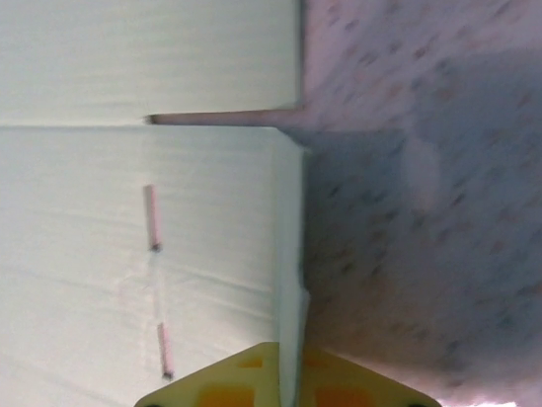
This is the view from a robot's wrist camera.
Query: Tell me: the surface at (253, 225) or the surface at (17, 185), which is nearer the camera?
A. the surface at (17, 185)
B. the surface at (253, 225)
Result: B.
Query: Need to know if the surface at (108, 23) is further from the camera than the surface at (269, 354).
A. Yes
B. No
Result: A.
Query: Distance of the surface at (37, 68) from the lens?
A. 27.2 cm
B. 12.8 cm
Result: B.
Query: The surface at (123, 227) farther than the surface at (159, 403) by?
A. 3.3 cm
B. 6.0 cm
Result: B.
